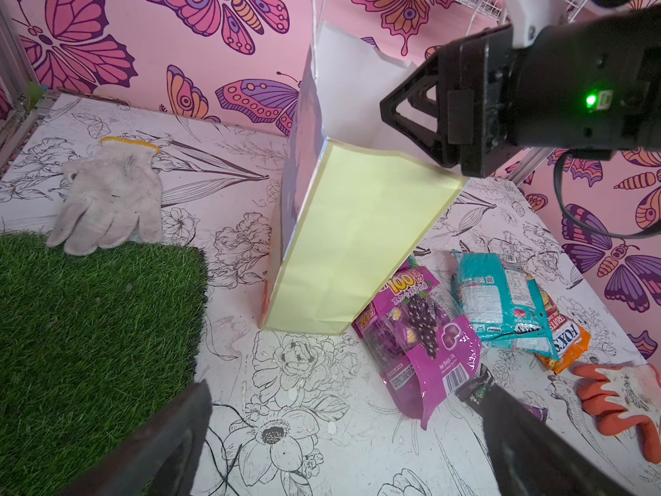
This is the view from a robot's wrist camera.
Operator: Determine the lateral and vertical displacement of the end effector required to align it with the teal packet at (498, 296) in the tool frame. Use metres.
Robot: right by 0.258 meters, down by 0.190 meters
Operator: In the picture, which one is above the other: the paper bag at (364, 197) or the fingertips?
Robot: the paper bag at (364, 197)
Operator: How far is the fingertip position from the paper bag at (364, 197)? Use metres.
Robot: 0.133 meters
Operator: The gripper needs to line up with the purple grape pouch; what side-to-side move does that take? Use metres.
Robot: right by 0.101 meters
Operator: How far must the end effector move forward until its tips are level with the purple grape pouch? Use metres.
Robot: 0.197 meters
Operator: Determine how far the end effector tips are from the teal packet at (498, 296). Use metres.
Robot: 0.442 meters
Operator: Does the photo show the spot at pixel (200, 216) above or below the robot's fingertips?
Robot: above
